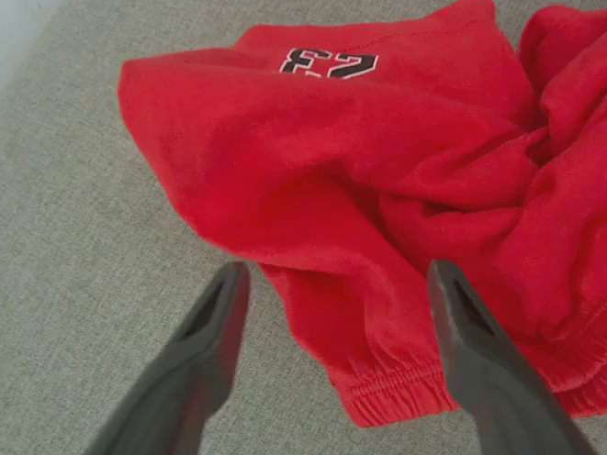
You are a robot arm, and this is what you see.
Work out how far point <263, 11> is from the camera's viewpoint. Reply in plain English.
Answer: 26.4 cm or so.
Determine whether point <15, 213> or point <440, 231> is closer to the camera. Reply in plain English.
Answer: Point <440, 231> is the nearer one.
Farther one, point <396, 200> or point <427, 393>? Reply in plain English.
Answer: It's point <396, 200>.
what's the real distance point <377, 61> to point <427, 393>
Reply in plain English.
Answer: About 12.9 cm, straight-line.
distance from point <263, 11> to point <513, 139>? Reply in plain English.
Answer: Straight line: 17.4 cm.
How far apart, point to point, are point <440, 231> and point <396, 200>? Reply in plain English.
Answer: Roughly 2.2 cm in a straight line.
What distance separates point <377, 61> from the camera? Reply in plain English.
Answer: The depth is 18.0 cm.
